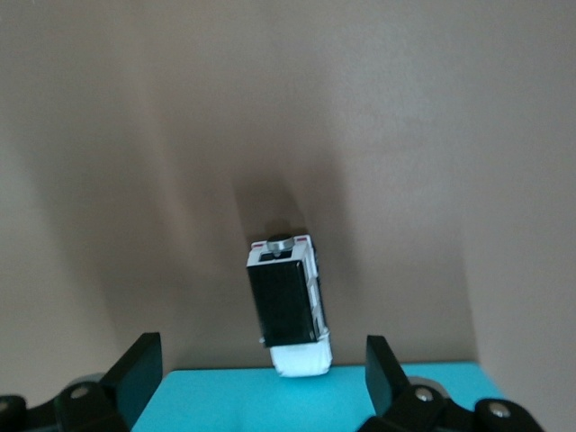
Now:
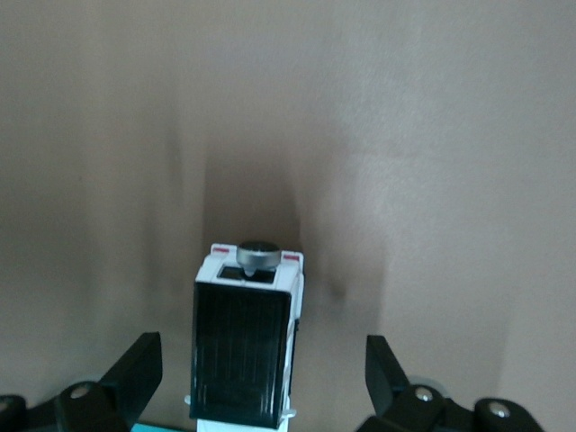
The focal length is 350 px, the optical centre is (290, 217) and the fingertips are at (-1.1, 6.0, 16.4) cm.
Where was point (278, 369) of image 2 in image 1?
[307, 306]
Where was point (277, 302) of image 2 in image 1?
[296, 267]
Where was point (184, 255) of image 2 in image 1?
[236, 253]
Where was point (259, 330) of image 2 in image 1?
[289, 285]
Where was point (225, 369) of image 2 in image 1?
[277, 313]
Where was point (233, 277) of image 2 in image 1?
[268, 259]
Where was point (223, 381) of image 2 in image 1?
[278, 320]
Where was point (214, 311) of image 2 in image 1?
[262, 282]
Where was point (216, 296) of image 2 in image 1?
[260, 272]
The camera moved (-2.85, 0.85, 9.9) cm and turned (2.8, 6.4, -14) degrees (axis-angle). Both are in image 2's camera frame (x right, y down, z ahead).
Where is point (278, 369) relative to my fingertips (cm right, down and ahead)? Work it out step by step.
In image 1: (307, 306)
Lens distortion: small
Without the rotation = (307, 306) rotated by (-2.8, -6.4, 14) degrees = (244, 321)
Disparity in y = 321 - 369 = -48 px
Pixels from centre = 321 - 217 = 104 px
Depth = (focal length × move down - pixels from centre × move ahead) / disparity = (350 × 0.85 - 104 × 9.9) / (-48) = (297.5 - 1029.6) / (-48) = -732.1 / (-48) = 15.3 cm
Right of the camera = (x - centre x) × depth / focal length = (278 - 290) × 15.3 / 350 = -0.5 cm
Down from the camera = (y - centre y) × depth / focal length = (369 - 217) × 15.3 / 350 = 6.6 cm
From the fingertips = (right, down, depth) - fingertips = (-0.5, 6.6, 15.3) - (-1.1, 6.0, 16.4) = (0.6, 0.6, -1.1) cm
If I closed now, would that point be between the fingertips? yes
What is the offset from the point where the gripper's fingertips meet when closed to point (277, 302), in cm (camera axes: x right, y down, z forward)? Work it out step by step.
In image 1: (296, 267)
Lens distortion: small
Without the rotation = (296, 267) rotated by (-2.8, -6.4, 14) degrees = (242, 280)
Disparity in x = 242 - 277 = -35 px
Pixels from centre = 242 - 290 = -48 px
Depth = (focal length × move right - pixels from centre × move ahead) / disparity = (350 × (-2.85) - (-48) × 9.9) / (-35) = (-997.5 - (-475.2)) / (-35) = -522.3 / (-35) = 14.9 cm
Right of the camera = (x - centre x) × depth / focal length = (277 - 290) × 14.9 / 350 = -0.6 cm
Down from the camera = (y - centre y) × depth / focal length = (302 - 217) × 14.9 / 350 = 3.6 cm
From the fingertips = (right, down, depth) - fingertips = (-0.6, 3.6, 14.9) - (-1.1, 6.0, 16.4) = (0.5, -2.4, -1.5) cm
If I closed now, would that point be between the fingertips? no
